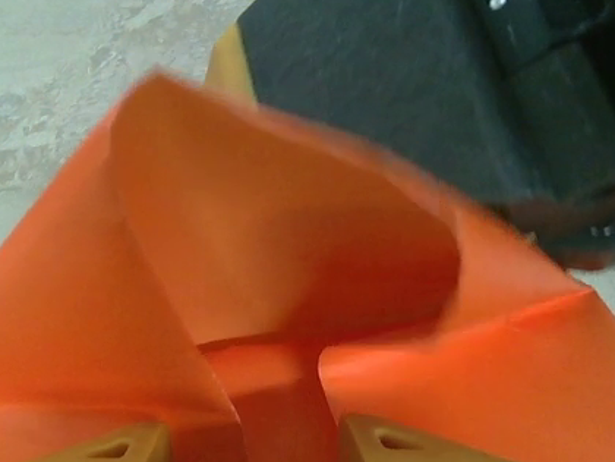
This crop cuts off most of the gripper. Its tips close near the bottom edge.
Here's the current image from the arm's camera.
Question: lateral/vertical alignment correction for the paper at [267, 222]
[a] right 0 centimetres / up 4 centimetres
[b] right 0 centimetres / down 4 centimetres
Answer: [a]

